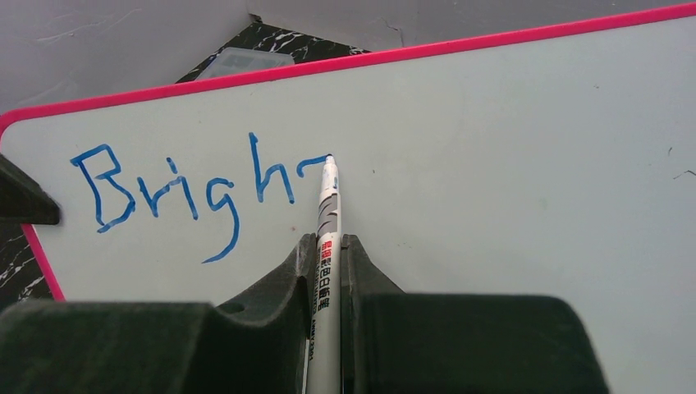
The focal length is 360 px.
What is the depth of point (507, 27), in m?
0.498
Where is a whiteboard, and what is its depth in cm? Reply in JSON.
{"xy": [513, 148], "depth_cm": 18.2}
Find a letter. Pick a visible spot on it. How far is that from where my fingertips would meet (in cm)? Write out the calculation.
Where the fingertips would meet: at (330, 243), depth ≈ 14.9 cm
Letter: at (78, 160), depth ≈ 18.8 cm
Forward = object depth - fingertip depth = 18.8 - 14.9 = 3.9 cm
Right of the fingertips ≈ -13.7 cm
Down from the fingertips ≈ -3.9 cm
Total distance = sqrt(forward^2 + right^2 + down^2) = sqrt(3.9^2 + (-13.7)^2 + (-3.9)^2) = 14.8 cm
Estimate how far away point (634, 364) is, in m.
0.220
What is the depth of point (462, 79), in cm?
17.3
